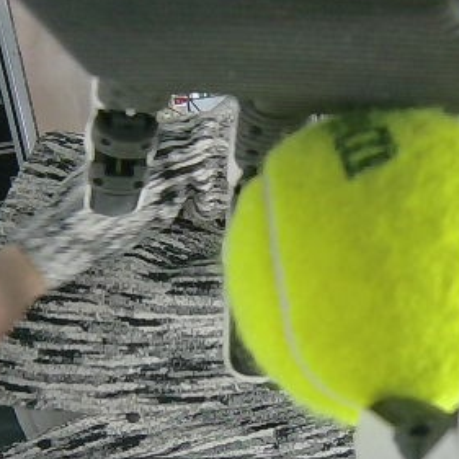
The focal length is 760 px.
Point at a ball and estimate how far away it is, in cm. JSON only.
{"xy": [355, 224], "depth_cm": 10.5}
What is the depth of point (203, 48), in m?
0.093
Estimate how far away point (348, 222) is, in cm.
10.6
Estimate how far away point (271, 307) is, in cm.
12.1
